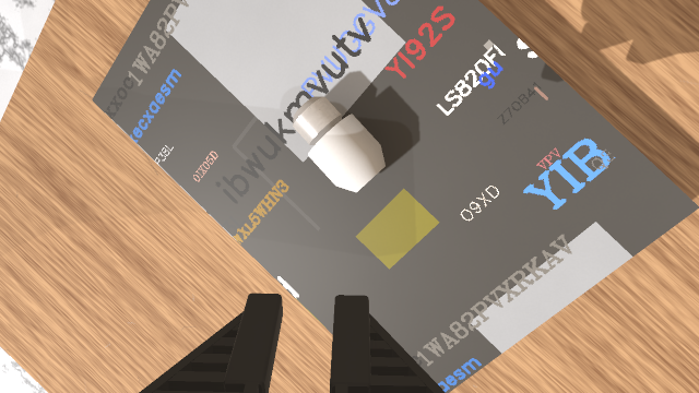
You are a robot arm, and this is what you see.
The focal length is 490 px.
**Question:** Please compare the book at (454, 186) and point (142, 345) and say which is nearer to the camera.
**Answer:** the book at (454, 186)

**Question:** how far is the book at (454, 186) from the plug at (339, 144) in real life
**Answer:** 1.9 inches

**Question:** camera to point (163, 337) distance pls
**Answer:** 10.6 inches

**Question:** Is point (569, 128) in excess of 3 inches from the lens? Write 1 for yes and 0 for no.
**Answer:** 1

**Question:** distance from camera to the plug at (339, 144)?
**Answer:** 6.8 inches

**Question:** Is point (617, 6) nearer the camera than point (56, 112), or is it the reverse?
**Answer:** point (617, 6)

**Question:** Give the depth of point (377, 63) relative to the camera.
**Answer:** 7.2 inches

